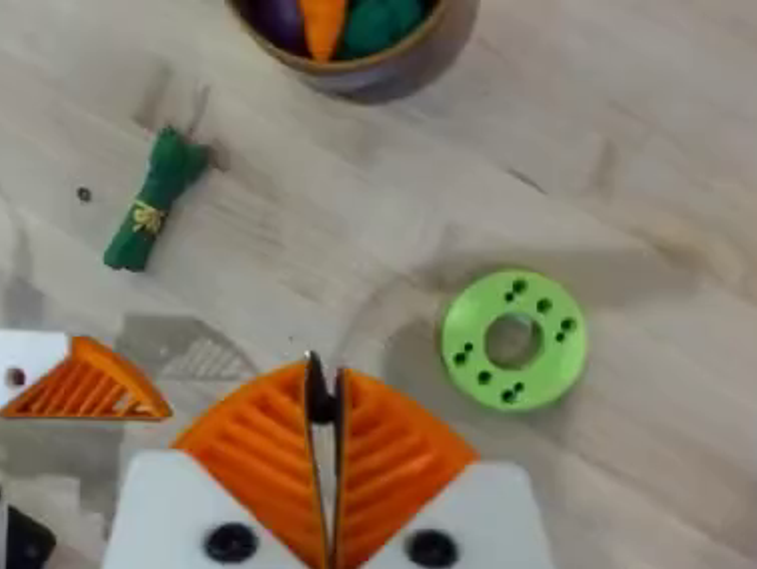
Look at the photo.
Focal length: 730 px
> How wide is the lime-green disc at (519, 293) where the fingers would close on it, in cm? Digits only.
8.8
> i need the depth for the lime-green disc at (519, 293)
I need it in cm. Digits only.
46.4
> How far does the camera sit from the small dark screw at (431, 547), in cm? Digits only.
12.1
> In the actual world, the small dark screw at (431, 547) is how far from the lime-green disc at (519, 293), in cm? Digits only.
36.7
